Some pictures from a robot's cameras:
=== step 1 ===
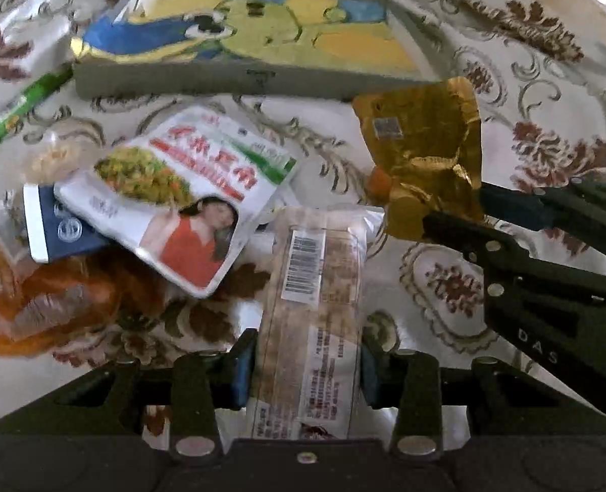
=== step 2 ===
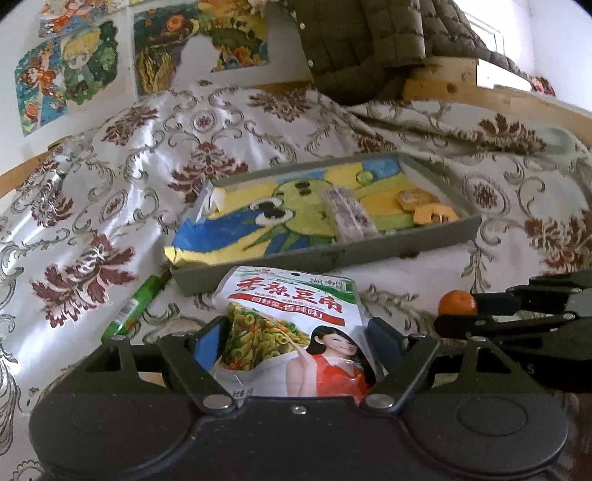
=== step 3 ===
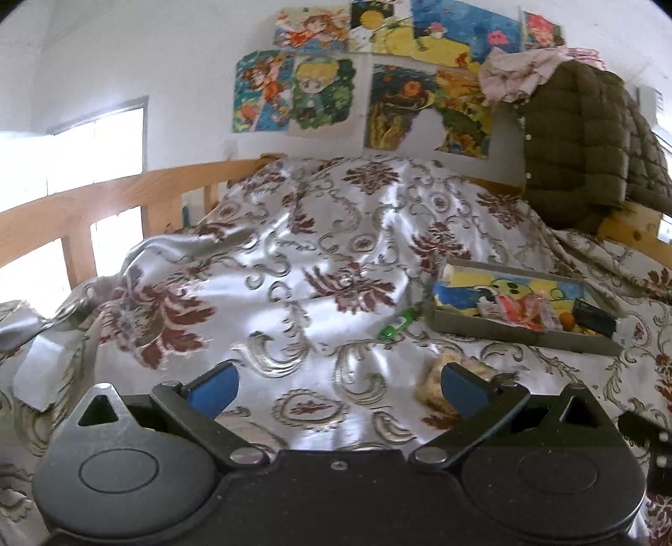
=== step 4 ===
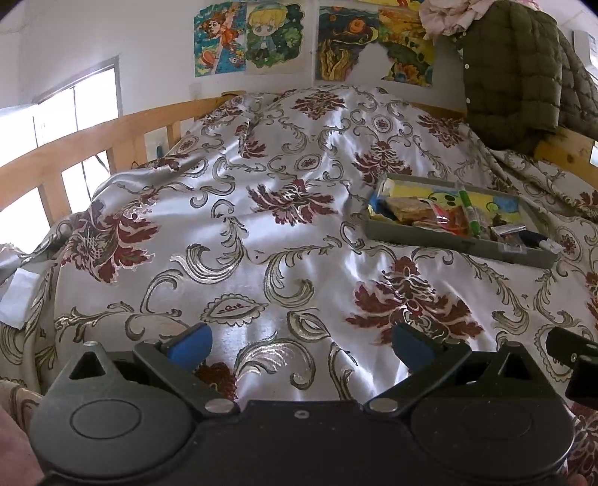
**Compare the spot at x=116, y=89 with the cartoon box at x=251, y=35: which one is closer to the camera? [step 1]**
The spot at x=116, y=89 is in front.

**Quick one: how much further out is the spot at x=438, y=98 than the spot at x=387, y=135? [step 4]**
Close to 32.4 centimetres.

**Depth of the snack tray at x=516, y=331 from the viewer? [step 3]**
It's roughly 40.6 centimetres from the lens.

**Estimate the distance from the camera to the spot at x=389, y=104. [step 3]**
109.2 centimetres or so.

